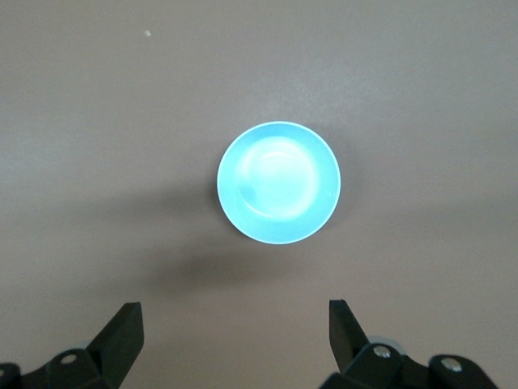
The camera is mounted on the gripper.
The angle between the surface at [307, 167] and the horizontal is 8°.
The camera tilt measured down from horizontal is 81°.
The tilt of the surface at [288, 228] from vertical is 53°.
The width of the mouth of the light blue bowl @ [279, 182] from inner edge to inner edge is 12 centimeters.
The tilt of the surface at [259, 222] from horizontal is 28°.
